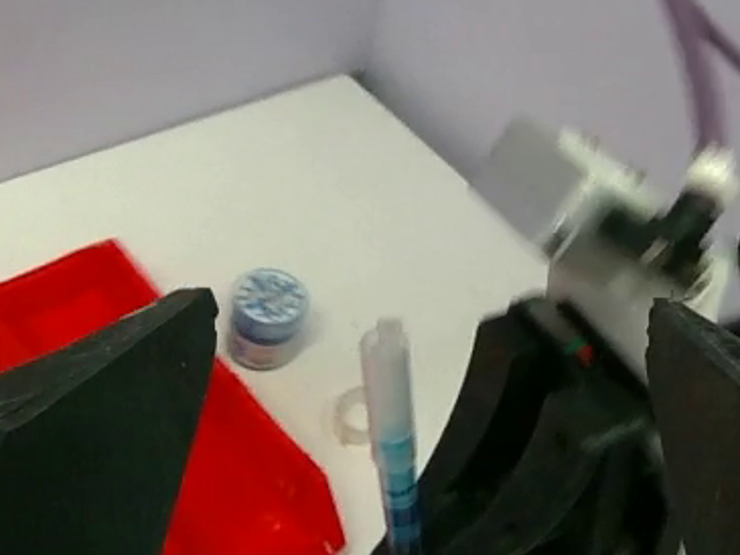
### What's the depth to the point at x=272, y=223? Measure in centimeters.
87.2

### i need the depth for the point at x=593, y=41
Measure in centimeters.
82.8

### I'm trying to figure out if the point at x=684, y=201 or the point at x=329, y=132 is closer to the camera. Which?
point at x=684, y=201

